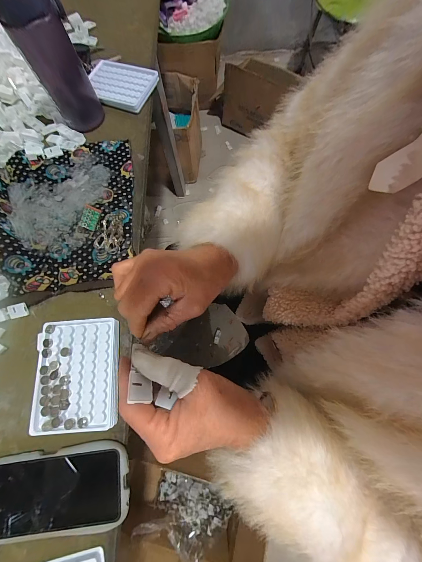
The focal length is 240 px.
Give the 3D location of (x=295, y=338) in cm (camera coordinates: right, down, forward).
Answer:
(9.2, 6.3, 26.4)

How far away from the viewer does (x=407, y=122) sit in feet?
0.48

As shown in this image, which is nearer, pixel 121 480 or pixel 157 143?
pixel 121 480

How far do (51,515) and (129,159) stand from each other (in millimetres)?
552

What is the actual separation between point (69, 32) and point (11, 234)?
1.705ft

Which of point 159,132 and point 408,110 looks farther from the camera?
point 159,132

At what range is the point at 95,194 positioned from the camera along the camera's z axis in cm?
39.8

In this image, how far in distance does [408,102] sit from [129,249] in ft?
1.11

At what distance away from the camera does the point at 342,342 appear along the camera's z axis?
0.19 meters

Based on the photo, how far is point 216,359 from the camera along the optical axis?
989 millimetres

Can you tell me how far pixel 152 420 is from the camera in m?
0.18

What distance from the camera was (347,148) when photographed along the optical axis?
17.6 cm

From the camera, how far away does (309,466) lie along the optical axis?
180 mm

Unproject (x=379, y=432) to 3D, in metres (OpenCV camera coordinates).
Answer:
(0.113, 0.101, 0.162)

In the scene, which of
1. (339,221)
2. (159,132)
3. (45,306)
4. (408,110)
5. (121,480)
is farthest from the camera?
(159,132)

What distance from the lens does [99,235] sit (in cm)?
37.5

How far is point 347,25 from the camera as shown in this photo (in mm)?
914

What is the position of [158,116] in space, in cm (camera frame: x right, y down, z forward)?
(-18.5, -58.5, 85.7)

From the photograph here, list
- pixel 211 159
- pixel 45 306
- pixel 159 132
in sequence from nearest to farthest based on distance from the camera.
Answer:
pixel 45 306
pixel 159 132
pixel 211 159

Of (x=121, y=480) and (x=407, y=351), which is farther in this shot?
(x=121, y=480)

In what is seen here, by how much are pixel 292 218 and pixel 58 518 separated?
1.651ft

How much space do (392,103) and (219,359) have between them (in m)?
0.95

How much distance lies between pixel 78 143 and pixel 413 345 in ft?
1.79
